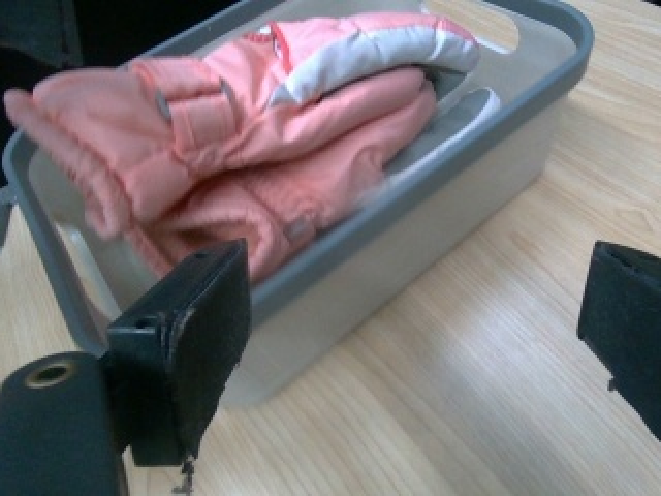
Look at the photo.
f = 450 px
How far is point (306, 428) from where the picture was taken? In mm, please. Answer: 215 millimeters
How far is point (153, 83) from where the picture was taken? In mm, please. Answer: 160 millimeters
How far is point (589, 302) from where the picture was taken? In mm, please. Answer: 89 millimeters
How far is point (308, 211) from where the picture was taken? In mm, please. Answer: 196 millimeters
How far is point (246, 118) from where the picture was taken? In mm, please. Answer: 173 millimeters
